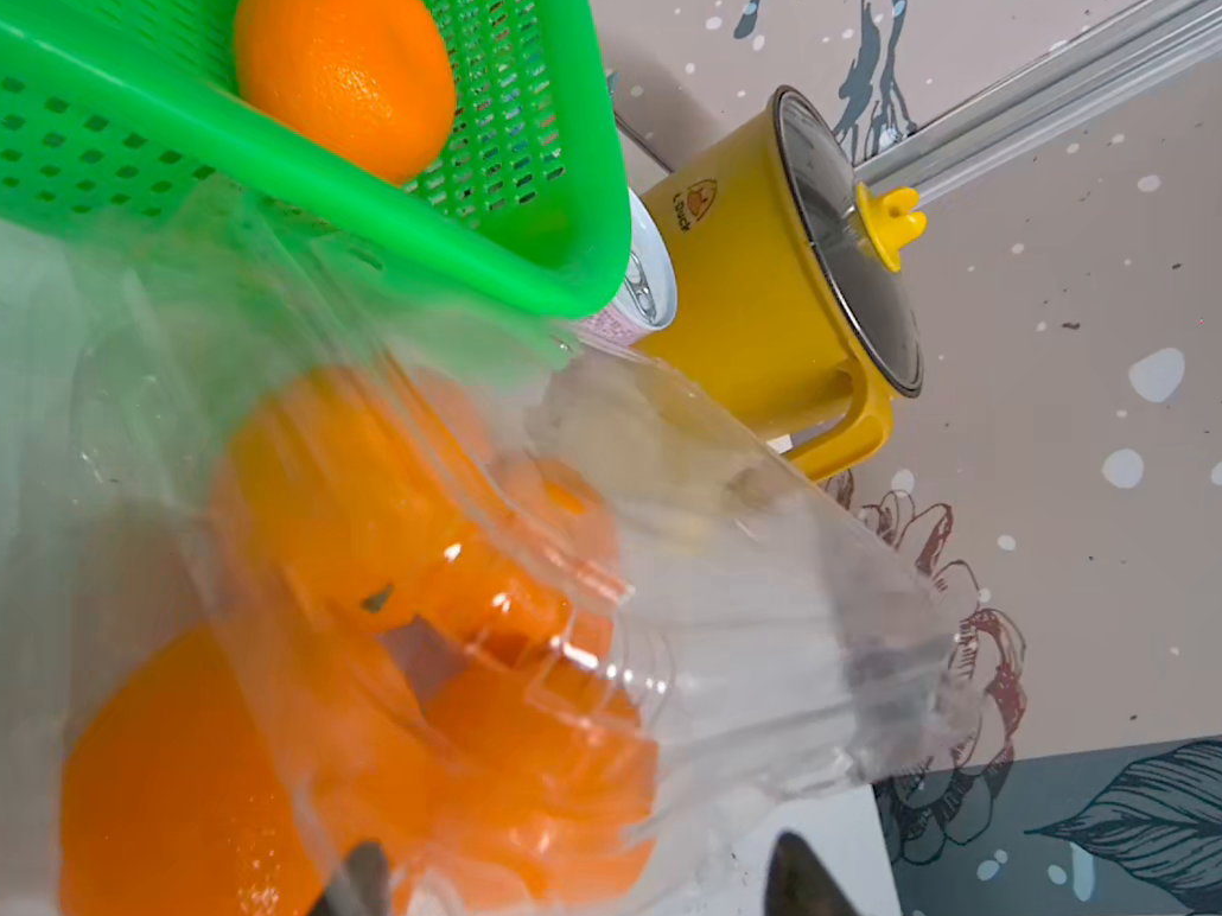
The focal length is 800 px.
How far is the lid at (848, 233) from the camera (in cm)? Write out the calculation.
Actual span ≈ 16.7 cm
Opposite edges: (798, 92), (907, 397)
Span in the image = sqrt((907 - 798)^2 + (397 - 92)^2) = 324 px
Depth = focal length * actual span / span in the image = 800 * 16.7 / 324 = 41.2 cm
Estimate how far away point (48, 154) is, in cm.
18.4
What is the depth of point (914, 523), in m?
0.605
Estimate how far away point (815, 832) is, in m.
0.437
